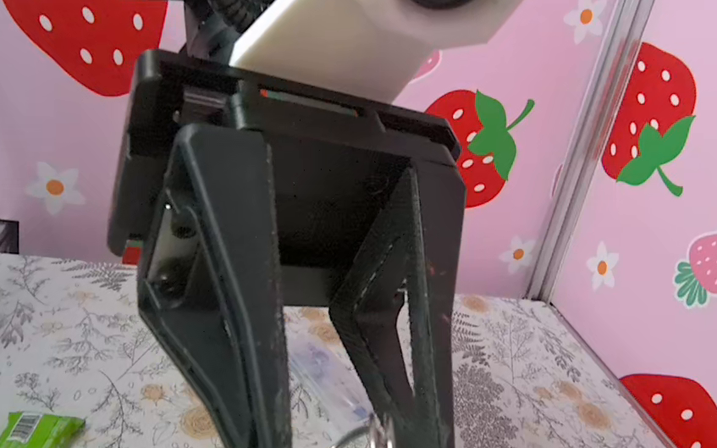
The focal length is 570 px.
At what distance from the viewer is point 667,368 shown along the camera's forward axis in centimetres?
65.1

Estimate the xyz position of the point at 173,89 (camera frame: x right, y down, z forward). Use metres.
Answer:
(-0.048, -0.034, 0.153)

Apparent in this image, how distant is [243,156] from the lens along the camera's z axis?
0.139m

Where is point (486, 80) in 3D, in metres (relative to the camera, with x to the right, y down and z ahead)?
(0.177, -0.185, 0.763)

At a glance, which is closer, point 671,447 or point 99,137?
point 671,447

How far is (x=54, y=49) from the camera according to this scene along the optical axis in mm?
656

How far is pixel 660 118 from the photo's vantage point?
0.698 metres

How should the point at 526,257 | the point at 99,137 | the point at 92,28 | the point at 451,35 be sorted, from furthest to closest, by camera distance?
1. the point at 526,257
2. the point at 99,137
3. the point at 92,28
4. the point at 451,35

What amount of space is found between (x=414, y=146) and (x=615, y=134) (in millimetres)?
703

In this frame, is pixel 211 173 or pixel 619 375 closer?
pixel 211 173

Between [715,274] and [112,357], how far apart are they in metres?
0.626

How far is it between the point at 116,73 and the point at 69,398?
353 mm

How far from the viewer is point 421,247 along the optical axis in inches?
6.04

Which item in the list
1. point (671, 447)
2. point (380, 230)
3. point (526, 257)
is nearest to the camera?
point (380, 230)

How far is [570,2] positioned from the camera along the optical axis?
74.1cm

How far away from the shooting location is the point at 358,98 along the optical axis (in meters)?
0.176

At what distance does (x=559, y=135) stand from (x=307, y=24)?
2.417 feet

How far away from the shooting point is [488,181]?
0.821m

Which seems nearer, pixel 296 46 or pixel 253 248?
pixel 253 248

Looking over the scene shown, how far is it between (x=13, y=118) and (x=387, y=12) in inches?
27.00

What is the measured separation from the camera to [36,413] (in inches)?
17.82

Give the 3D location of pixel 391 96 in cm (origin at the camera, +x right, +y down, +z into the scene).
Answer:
(1.1, -3.8, 18.0)
